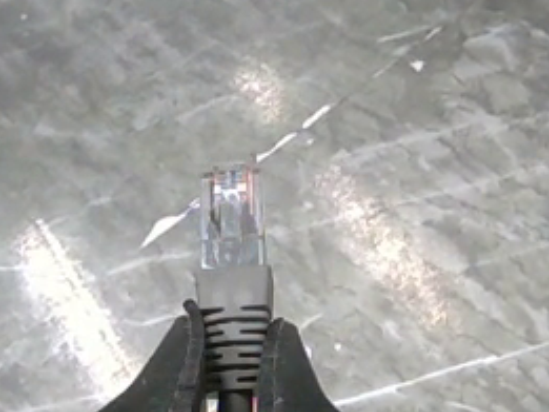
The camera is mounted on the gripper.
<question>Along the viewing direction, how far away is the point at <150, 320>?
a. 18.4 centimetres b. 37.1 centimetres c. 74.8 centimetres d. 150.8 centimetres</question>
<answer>b</answer>
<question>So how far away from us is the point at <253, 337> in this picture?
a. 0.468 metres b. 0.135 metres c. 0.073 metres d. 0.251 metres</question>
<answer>b</answer>
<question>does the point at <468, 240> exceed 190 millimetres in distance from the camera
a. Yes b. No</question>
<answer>a</answer>
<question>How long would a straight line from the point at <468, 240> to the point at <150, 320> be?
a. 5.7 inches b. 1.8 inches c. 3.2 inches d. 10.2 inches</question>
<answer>a</answer>
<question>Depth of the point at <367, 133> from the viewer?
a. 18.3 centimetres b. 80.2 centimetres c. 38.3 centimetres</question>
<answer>c</answer>
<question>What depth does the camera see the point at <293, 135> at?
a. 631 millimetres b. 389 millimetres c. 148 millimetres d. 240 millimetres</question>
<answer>b</answer>
